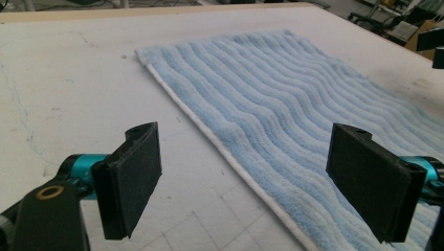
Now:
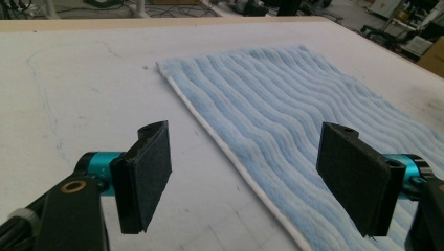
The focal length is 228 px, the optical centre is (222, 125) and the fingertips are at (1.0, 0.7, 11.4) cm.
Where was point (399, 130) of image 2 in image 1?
[385, 108]
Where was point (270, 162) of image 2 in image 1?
[255, 145]
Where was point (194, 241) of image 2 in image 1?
[176, 227]
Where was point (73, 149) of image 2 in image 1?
[46, 141]
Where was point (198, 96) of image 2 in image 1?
[179, 82]
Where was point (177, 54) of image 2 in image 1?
[157, 42]
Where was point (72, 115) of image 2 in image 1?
[45, 107]
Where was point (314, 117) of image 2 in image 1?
[300, 99]
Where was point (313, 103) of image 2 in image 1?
[299, 85]
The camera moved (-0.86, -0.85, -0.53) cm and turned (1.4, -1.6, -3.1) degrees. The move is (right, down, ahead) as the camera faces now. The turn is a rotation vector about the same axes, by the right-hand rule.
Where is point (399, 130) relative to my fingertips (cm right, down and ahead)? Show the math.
Same point in image 1: (385, 108)
Lens distortion: small
Corrected for the turn = (385, 108) rotated by (-1.4, 1.6, 3.1) degrees = (395, 122)
Shift in y = 122 - 130 = -8 px, too small to triangulate
Estimated depth ~ 26.7 cm
Right of the camera ~ 21.0 cm
Down from the camera ~ 0.5 cm
Offset = (right, down, depth) - fingertips = (21.0, 0.5, 26.7) - (1.0, 0.7, 11.4) = (20.0, -0.2, 15.3) cm
Between the fingers? no
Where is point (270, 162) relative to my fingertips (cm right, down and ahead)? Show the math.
Same point in image 1: (255, 145)
Lens distortion: small
Corrected for the turn = (255, 145) rotated by (-1.4, 1.6, 3.1) degrees = (260, 153)
Shift in x = 260 - 270 = -10 px
Pixels from centre = 260 - 222 = 38 px
Depth = (focal length * move right - pixels from centre * move ahead) / shift = (228 * (-0.86) - 38 * (-0.53)) / (-10) = (-196.08 - (-20.14)) / (-10) = -175.94 / (-10) = 17.6 cm
Right of the camera = (x - centre x) * depth / focal length = (270 - 222) * 17.6 / 228 = 3.7 cm
Down from the camera = (y - centre y) * depth / focal length = (162 - 125) * 17.6 / 228 = 2.9 cm
Offset = (right, down, depth) - fingertips = (3.7, 2.9, 17.6) - (1.0, 0.7, 11.4) = (2.7, 2.2, 6.2) cm
Between the fingers? no
